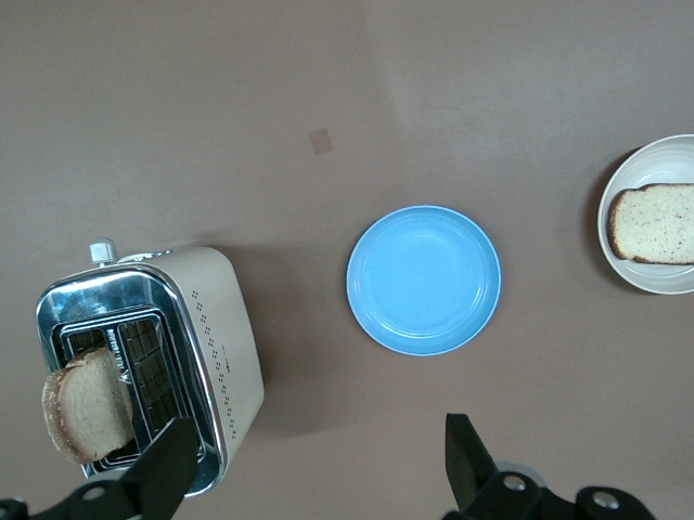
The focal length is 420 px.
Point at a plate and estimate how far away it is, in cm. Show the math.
Location: (423, 270)
Endpoints: (347, 281), (500, 281)
Apparent span = 500 - 347 = 153 px
Physical span ≈ 19.7 cm
Distance = focal length * physical span / apparent span = 420 * 19.7 / 153 = 54.1 cm
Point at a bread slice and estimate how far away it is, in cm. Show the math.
Location: (88, 406)
Endpoints: (68, 362), (106, 454)
Apparent span = sqrt((106 - 68)^2 + (454 - 362)^2) = 100 px
Physical span ≈ 9.6 cm
Distance = focal length * physical span / apparent span = 420 * 9.6 / 100 = 40.3 cm
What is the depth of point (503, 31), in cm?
51.7
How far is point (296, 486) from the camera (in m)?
0.62
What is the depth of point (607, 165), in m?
0.54
